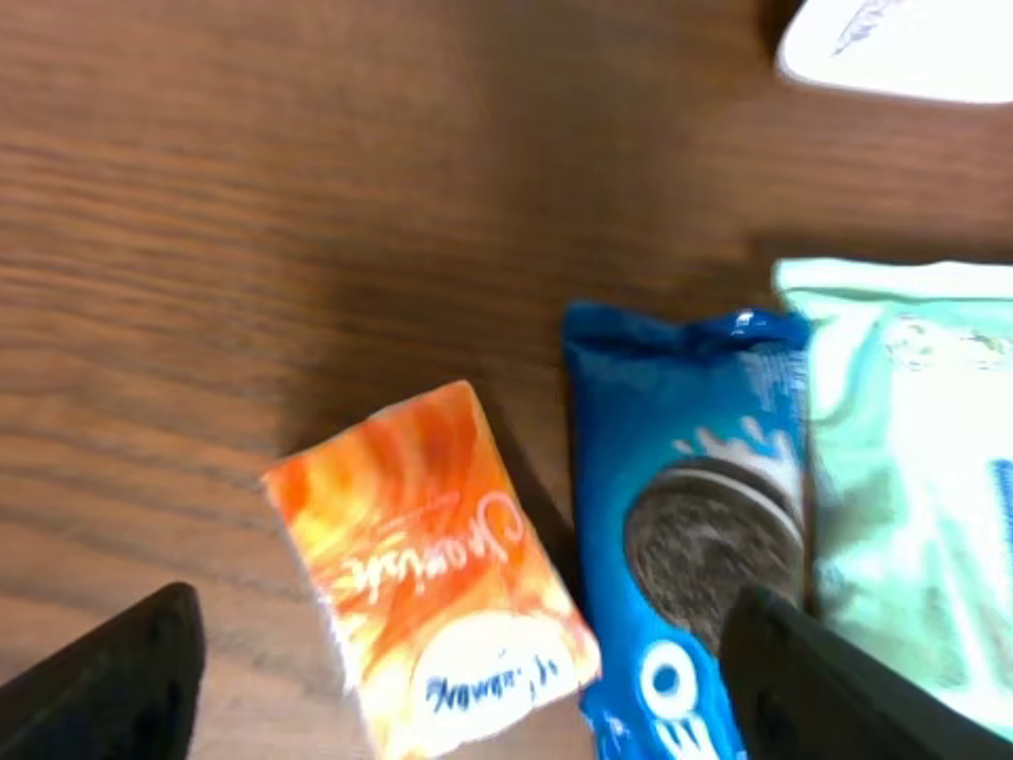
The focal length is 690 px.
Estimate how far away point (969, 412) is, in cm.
15.0
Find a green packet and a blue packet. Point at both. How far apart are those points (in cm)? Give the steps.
Green packet: pixel (967, 387), depth ≈ 15.1 cm
Blue packet: pixel (686, 389), depth ≈ 16.2 cm
Offset in the image plane ≈ 5.9 cm
Depth offset = 16.2 − 15.1 = 1.1 cm
Straight-line distance = √(offset in the image plane² + depth offset²) = √(5.9² + 1.1²) = 6.0 cm
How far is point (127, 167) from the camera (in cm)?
18.6
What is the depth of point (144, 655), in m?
0.083
